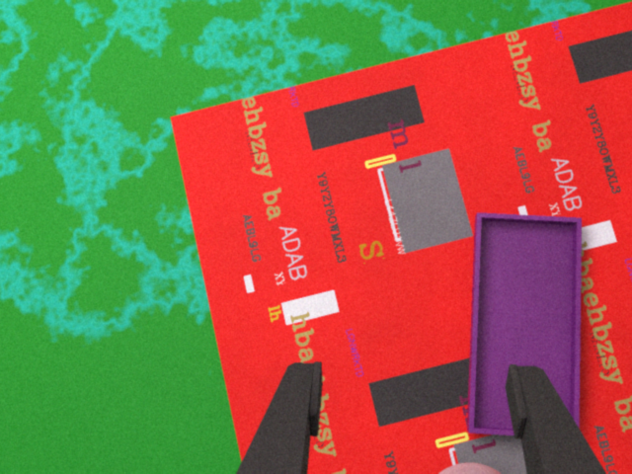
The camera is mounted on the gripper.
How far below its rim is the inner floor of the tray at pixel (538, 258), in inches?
0.4
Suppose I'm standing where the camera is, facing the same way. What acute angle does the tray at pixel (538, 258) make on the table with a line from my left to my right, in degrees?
86
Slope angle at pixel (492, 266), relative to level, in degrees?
0
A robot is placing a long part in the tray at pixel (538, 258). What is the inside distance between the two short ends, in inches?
4.3
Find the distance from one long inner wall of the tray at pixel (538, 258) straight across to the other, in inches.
2.0
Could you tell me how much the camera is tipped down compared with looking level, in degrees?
78
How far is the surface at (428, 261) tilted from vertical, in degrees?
90
